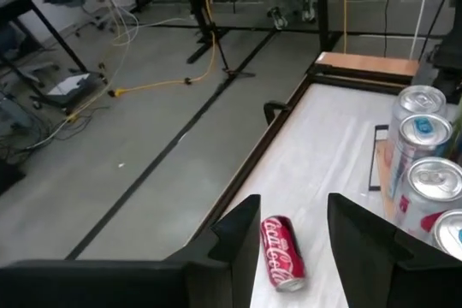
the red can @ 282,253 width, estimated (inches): 2.3
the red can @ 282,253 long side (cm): 13.0
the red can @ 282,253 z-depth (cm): 46.5
